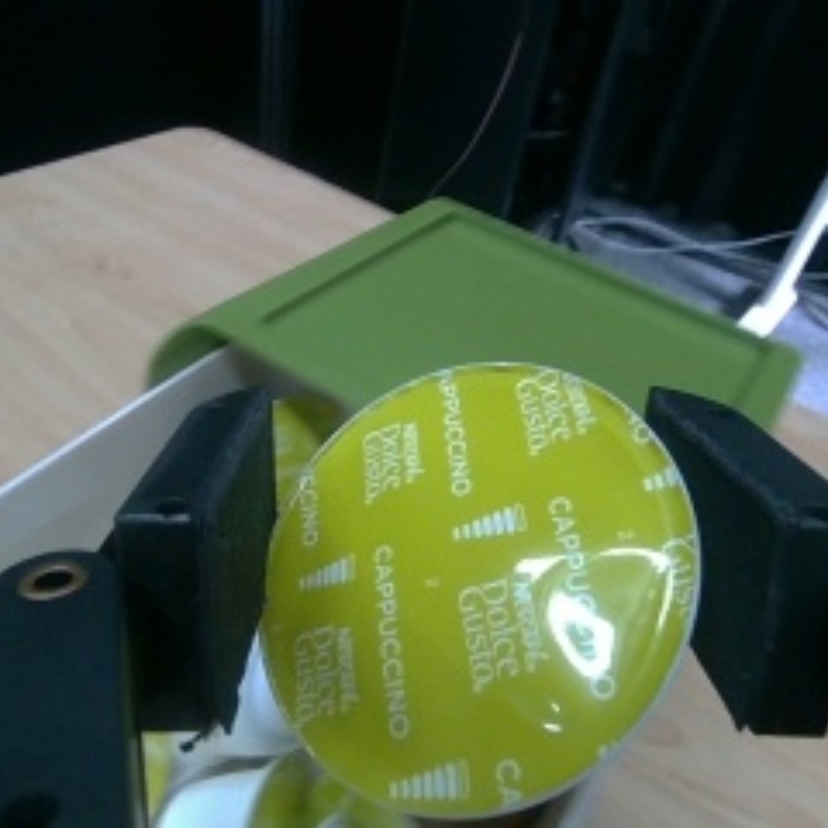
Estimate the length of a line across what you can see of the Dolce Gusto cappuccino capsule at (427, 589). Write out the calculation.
Real span ~ 4.5 cm
Opposite edges: (267, 589), (695, 589)
Apparent span = 695 - 267 = 428 px
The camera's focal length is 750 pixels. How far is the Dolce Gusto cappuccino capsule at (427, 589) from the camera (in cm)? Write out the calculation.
Distance = focal length * real span / apparent span = 750 * 4.5 / 428 = 7.9 cm
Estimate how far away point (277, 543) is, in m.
0.087
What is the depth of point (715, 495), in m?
0.081
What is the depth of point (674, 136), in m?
1.976
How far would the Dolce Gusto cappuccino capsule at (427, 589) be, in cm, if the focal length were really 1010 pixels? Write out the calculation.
Distance = focal length * real span / apparent span = 1010 * 4.5 / 428 = 10.6 cm
